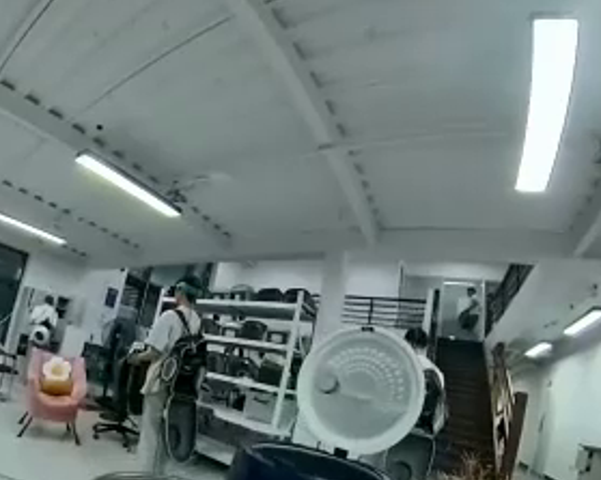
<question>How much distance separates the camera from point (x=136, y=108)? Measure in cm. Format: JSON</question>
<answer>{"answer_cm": 234.3}</answer>
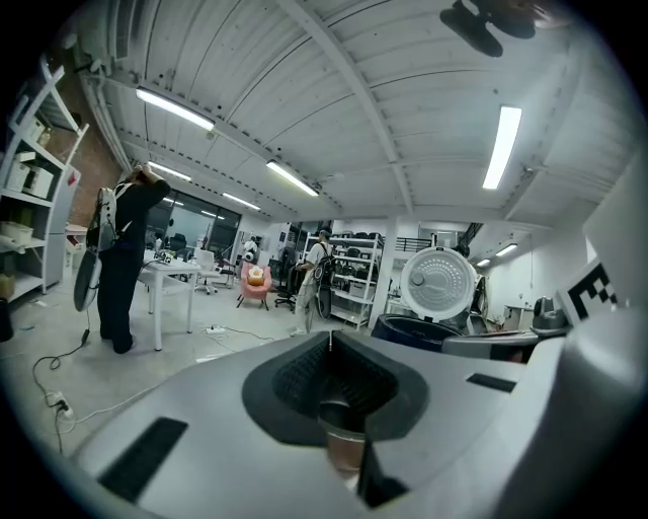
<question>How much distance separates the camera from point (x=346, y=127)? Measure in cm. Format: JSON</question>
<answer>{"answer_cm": 162.2}</answer>
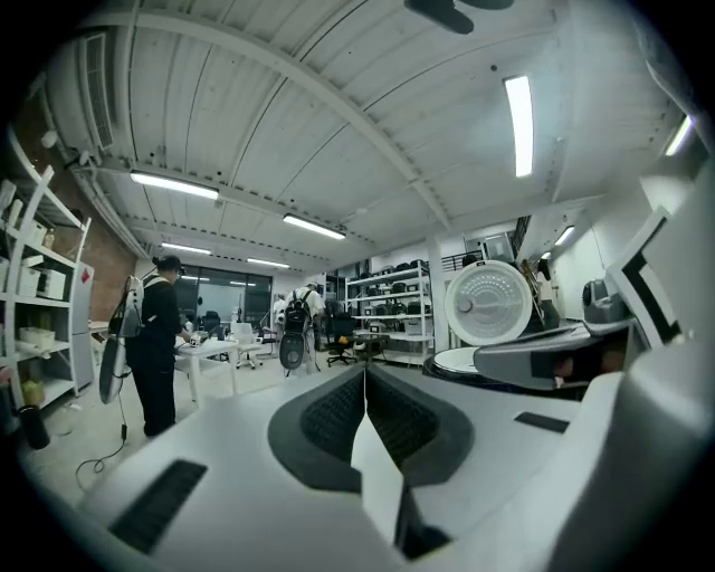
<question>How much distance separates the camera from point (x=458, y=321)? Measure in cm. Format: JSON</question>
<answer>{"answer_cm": 50.3}</answer>
